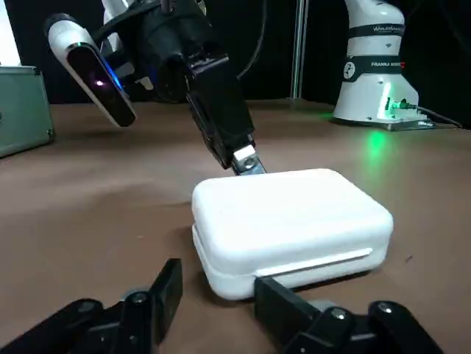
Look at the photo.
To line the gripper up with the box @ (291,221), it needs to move 4 cm to the right.
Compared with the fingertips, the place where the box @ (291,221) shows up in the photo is higher.
